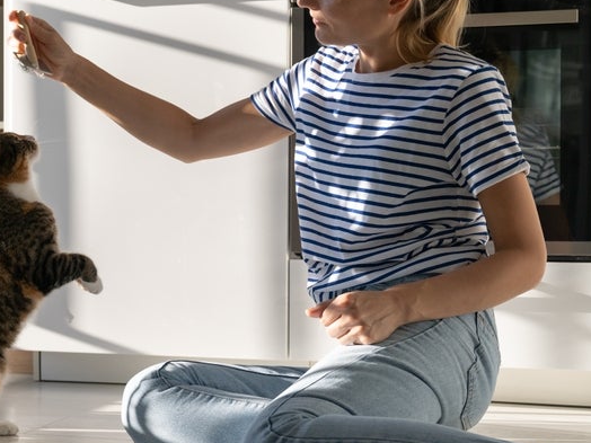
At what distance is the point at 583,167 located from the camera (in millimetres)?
2697

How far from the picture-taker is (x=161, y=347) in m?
2.90

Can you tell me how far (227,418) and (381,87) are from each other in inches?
22.7

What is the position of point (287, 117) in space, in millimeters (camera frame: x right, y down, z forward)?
(-15, -180, 2087)

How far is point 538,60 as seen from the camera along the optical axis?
2.72 m

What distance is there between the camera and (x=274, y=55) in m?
2.83

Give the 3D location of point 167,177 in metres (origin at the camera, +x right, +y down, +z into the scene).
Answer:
(-0.31, -0.11, 2.89)

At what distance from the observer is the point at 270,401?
1749mm

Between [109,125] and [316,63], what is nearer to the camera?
[316,63]

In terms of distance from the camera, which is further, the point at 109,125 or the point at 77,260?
the point at 109,125

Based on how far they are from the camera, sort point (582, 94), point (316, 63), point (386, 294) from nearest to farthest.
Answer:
point (386, 294) < point (316, 63) < point (582, 94)

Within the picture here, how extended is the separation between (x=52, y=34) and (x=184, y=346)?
105cm

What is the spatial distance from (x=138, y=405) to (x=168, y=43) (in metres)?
1.15

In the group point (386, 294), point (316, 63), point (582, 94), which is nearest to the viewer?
point (386, 294)

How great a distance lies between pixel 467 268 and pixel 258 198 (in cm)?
117

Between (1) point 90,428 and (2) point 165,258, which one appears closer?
(1) point 90,428

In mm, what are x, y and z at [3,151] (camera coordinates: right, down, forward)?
(-566, -137, 2298)

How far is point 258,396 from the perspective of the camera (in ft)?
6.73

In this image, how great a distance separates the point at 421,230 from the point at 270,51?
1119mm

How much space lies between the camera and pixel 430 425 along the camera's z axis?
5.16 feet

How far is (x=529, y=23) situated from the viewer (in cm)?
269

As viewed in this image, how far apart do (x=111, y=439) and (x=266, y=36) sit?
106cm

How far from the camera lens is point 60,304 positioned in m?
2.97
